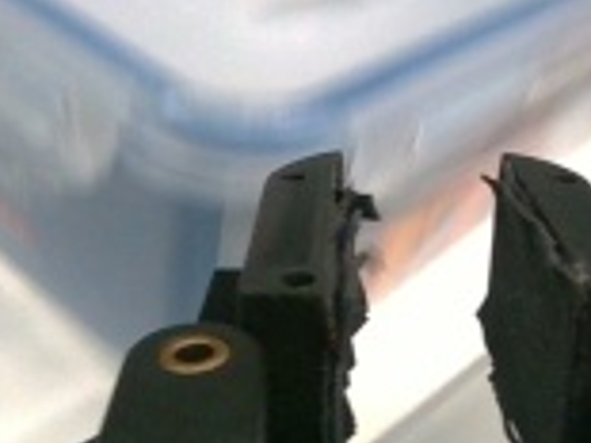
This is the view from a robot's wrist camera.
Prompt: What's the distance from my viewpoint to the spot at (413, 402)? Tell me briefly.
Response: 6.5 in.

Prompt: What distance separates the spot at (1, 337) from the camera? Answer in a sentence.
Response: It's 6.8 in away.

Prompt: Guess how far the spot at (440, 315) is from the lens. Answer in a sentence.
Response: The depth is 7.3 in.

Prompt: Need depth of the spot at (451, 292) from the camera. Answer in a sentence.
Response: I'd estimate 7.5 in.

Prompt: Checking: how far is the spot at (589, 108) from my camera right now? Tell me briefly.
Response: Looks like 9.1 in.

Prompt: What's the depth of the spot at (573, 276) in this frame? Answer in a sentence.
Response: The camera is 3.0 in from the spot at (573, 276).

